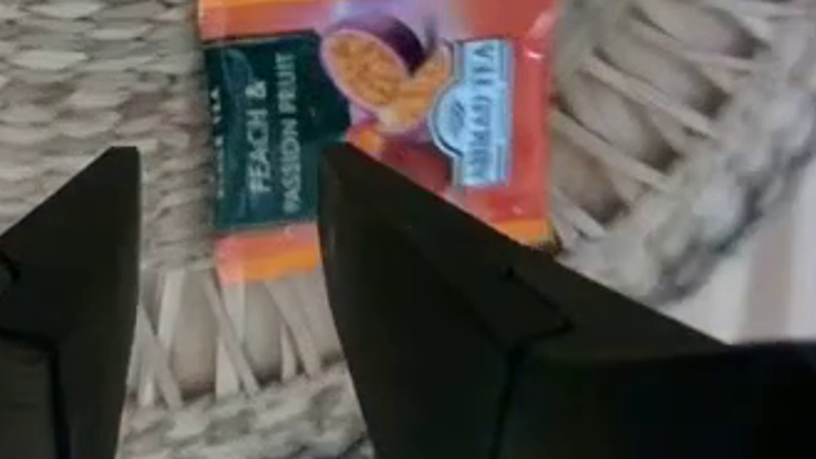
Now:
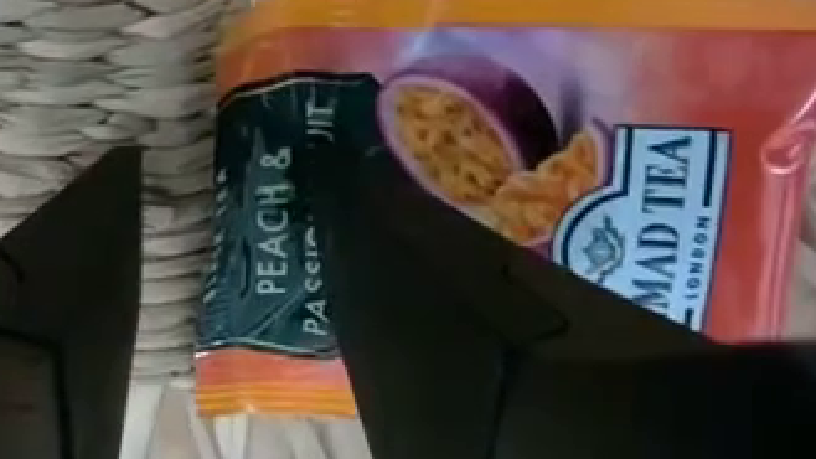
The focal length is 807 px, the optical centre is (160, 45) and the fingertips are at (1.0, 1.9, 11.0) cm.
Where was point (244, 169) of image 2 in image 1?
[234, 101]
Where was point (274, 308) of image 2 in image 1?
[262, 201]
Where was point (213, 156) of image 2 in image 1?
[211, 95]
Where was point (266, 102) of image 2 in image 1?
[248, 55]
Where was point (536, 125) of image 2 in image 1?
[414, 50]
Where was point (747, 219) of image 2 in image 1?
[523, 85]
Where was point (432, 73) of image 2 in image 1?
[352, 26]
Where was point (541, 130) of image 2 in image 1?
[416, 52]
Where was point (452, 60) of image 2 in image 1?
[362, 17]
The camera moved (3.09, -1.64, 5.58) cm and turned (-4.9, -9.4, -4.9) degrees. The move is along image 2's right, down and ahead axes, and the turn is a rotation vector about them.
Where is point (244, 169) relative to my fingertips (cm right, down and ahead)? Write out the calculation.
Same point in image 1: (234, 101)
Lens distortion: small
With the camera's turn undone = (234, 101) rotated by (4.9, 9.4, 4.9) degrees = (368, 44)
Shift in y = 44 − 169 = -125 px
Pixels from centre = 44 − 45 = -1 px
Depth = (focal length × move down − pixels from centre × move ahead) ÷ shift = (807 × (-1.64) − (-1) × 5.58) ÷ (-125) = (-1323.48 − (-5.58)) ÷ (-125) = -1317.9 ÷ (-125) = 10.5 cm
Right of the camera = (x − centre x) × depth ÷ focal length = (244 − 160) × 10.5 ÷ 807 = 1.1 cm
Down from the camera = (y − centre y) × depth ÷ focal length = (169 − 45) × 10.5 ÷ 807 = 1.6 cm
Offset = (right, down, depth) − fingertips = (1.1, 1.6, 10.5) − (1.0, 1.9, 11.0) = (0.1, -0.3, -0.5) cm
Between the fingers? yes
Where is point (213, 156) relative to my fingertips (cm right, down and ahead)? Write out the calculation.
Same point in image 1: (211, 95)
Lens distortion: small
With the camera's turn undone = (211, 95) rotated by (4.9, 9.4, 4.9) degrees = (345, 36)
Shift in x = 345 − 213 = 132 px
Pixels from centre = 345 − 160 = 185 px
Depth = (focal length × move right − pixels from centre × move ahead) ÷ shift = (807 × 3.09 − 185 × 5.58) ÷ 132 = (2493.63 − 1032.3) ÷ 132 = 1461.33 ÷ 132 = 11.1 cm
Right of the camera = (x − centre x) × depth ÷ focal length = (213 − 160) × 11.1 ÷ 807 = 0.7 cm
Down from the camera = (y − centre y) × depth ÷ focal length = (156 − 45) × 11.1 ÷ 807 = 1.5 cm
Offset = (right, down, depth) − fingertips = (0.7, 1.5, 11.1) − (1.0, 1.9, 11.0) = (-0.3, -0.4, 0.1) cm
Between the fingers? yes
